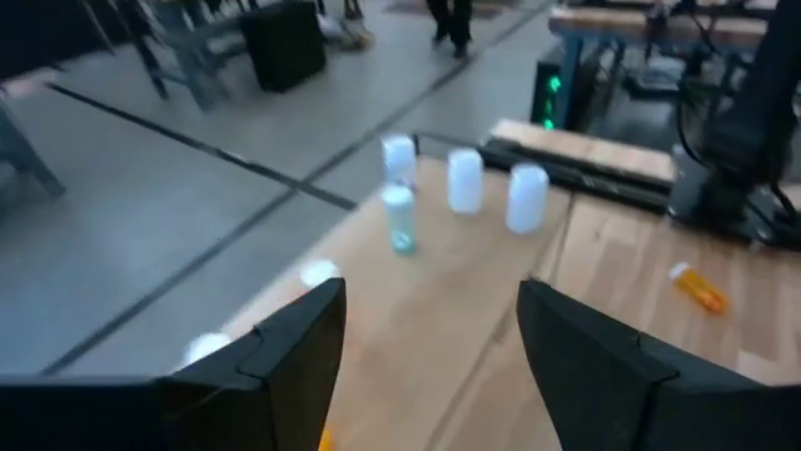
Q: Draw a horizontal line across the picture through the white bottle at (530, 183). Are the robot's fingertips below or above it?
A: below
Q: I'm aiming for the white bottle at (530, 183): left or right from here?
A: right
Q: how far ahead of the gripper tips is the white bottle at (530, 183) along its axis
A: roughly 26.7cm
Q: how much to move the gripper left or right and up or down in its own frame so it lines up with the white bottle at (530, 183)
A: 10.5cm right, then 3.2cm down
